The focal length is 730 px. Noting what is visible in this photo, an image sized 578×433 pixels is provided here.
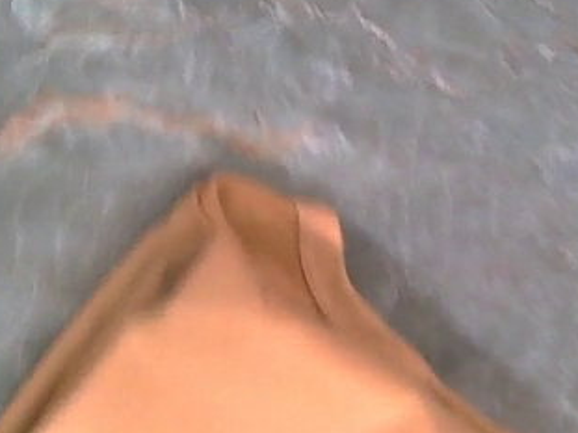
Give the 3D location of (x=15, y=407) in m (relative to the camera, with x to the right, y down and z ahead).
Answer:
(-0.074, 0.052, 0.196)

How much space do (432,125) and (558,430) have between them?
15.6 cm

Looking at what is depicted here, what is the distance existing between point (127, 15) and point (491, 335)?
0.172 meters

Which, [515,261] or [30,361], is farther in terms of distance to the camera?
[515,261]

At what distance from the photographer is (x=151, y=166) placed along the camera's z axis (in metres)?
0.200

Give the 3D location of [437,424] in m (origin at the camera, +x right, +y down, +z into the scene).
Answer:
(0.045, 0.062, 0.213)

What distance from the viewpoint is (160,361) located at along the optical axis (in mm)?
183

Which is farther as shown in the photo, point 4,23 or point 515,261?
point 515,261

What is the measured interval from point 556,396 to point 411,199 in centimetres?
12.3

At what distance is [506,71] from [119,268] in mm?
140

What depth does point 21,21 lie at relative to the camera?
0.179 meters

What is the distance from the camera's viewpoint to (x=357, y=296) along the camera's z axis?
23.5cm

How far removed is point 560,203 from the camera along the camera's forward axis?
0.882 ft

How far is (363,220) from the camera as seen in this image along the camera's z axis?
23.3 cm

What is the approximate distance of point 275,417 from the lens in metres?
0.194

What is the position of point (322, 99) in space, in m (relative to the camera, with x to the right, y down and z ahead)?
(0.010, -0.034, 0.217)

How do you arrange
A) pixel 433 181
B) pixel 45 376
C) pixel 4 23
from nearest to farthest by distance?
1. pixel 4 23
2. pixel 45 376
3. pixel 433 181

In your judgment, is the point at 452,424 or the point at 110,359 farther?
the point at 452,424

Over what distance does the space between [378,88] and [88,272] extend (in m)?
0.100

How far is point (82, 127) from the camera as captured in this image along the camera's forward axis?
0.190m

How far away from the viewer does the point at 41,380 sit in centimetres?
19.8

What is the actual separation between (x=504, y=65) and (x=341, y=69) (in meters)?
0.062

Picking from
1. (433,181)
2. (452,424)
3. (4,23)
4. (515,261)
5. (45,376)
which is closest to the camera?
(4,23)
